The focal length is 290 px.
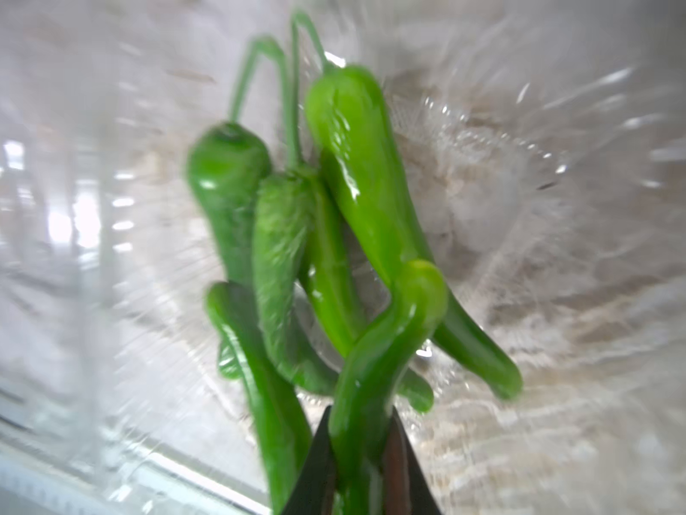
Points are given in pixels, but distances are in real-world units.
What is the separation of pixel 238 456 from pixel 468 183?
0.629 ft

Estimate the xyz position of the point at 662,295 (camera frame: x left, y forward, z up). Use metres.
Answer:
(-0.114, 0.096, -0.013)

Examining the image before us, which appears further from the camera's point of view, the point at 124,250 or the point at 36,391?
the point at 36,391

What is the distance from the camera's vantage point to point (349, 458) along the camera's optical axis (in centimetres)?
6.9

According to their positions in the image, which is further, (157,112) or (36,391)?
(36,391)

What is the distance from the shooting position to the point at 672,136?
80 mm

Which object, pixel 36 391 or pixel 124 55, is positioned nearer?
pixel 124 55

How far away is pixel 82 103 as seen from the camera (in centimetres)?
11.6

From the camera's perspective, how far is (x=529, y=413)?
126 mm

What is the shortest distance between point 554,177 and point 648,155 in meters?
0.026

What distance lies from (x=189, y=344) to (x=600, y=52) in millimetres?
194

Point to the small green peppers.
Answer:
(293, 249)

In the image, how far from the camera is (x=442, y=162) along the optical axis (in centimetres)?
9.6

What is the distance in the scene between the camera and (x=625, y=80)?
0.254 feet

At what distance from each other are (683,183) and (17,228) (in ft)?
0.881

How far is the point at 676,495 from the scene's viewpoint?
125mm

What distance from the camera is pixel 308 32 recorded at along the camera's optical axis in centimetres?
9.1

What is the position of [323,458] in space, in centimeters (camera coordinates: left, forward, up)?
(0.4, 7.1, -4.6)
